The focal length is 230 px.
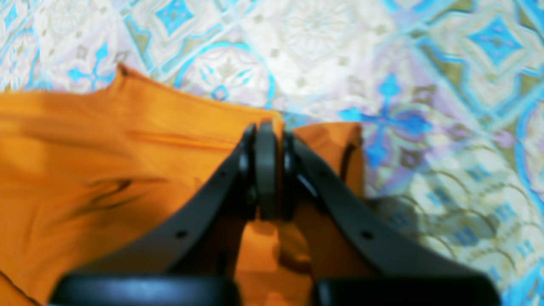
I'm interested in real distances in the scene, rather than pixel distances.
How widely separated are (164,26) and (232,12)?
2.45 inches

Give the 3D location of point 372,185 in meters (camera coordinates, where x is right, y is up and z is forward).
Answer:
(0.070, -0.022, 0.160)

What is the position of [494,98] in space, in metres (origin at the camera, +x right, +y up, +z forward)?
(0.150, 0.037, 0.155)

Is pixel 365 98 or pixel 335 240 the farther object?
pixel 365 98

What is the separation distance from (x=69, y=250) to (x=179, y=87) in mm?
151

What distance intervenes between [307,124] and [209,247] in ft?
0.415

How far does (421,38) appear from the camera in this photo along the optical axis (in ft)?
0.542

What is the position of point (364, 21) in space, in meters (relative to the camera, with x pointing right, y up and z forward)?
(0.069, 0.098, 0.173)

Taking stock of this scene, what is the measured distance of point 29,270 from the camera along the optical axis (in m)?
0.178

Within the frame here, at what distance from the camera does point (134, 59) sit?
8.05 inches

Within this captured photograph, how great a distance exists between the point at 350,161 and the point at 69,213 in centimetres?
21.3

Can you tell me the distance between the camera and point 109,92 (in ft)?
0.589

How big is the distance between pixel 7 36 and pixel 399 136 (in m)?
0.392

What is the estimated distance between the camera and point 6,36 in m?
0.239

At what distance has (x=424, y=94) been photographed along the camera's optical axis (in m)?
0.161

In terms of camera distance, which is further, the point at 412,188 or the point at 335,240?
the point at 412,188

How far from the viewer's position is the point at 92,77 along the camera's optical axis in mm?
211

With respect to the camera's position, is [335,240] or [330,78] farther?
[330,78]

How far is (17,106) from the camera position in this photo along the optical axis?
186 millimetres

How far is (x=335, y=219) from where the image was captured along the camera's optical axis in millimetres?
64

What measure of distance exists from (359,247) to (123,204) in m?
0.174
